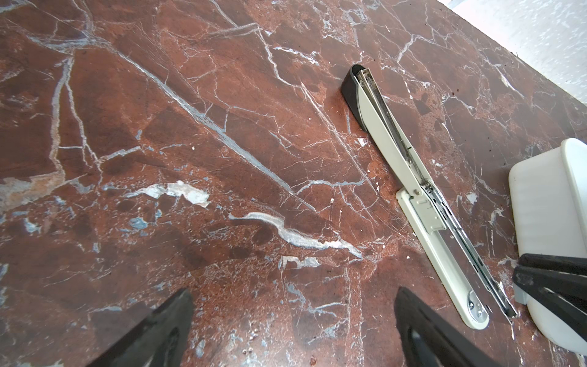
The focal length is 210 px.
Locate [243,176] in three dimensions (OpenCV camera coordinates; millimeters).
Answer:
(-43, -5, 180)

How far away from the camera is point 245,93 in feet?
0.67

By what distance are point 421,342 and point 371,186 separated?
0.16 meters

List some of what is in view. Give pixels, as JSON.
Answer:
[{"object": "white bin", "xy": [546, 203]}]

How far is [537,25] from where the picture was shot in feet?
1.41

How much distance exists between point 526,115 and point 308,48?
0.45 meters

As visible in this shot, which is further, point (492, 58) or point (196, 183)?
point (492, 58)

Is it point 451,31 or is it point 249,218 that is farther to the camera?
point 451,31

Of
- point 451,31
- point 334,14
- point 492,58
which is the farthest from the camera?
point 492,58

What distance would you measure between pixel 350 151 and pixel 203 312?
0.627 ft

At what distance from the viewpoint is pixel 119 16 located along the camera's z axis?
182 mm

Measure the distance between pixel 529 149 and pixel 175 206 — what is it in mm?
543

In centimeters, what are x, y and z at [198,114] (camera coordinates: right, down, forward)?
(-8.3, -5.6, 18.2)

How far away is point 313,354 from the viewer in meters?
0.16

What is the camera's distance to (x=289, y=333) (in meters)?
0.16

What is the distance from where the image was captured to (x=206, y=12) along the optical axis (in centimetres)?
21.4

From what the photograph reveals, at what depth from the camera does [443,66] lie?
0.34 meters

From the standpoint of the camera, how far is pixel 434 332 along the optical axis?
6.8cm
